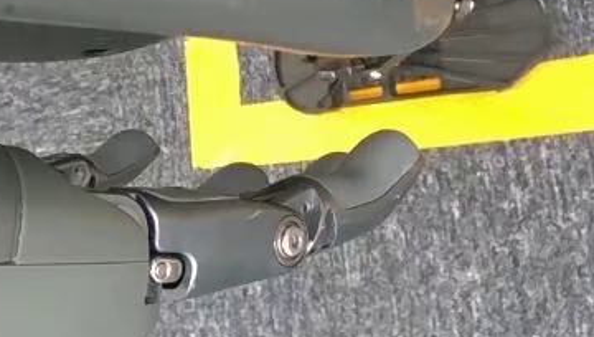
Need to know the nearer one: the surface at (545, 134) or the surface at (104, 91). Answer: That's the surface at (545, 134).
From where this photo was taken, how far away is the surface at (294, 313)? (Unit: centimetres) A rough figure will do. Answer: Roughly 71 cm from the viewpoint.
What's the range from the camera to the surface at (576, 233)? (Unit: centimetres) A rough figure will do. Answer: Estimated at 62 cm.
Tell me how far into the scene the surface at (492, 197) sits, measured from the camera. (Unit: centimetres) A rough figure will do. Answer: Estimated at 64 cm.
How far does the surface at (454, 299) lie from the point of view of this shot? (Unit: centimetres) A rough figure will do. Answer: Somewhere near 65 cm.
Could you work out the distance between the surface at (434, 245) and the surface at (104, 91)? (Unit: centimetres) A rough figure will do. Answer: roughly 39 cm
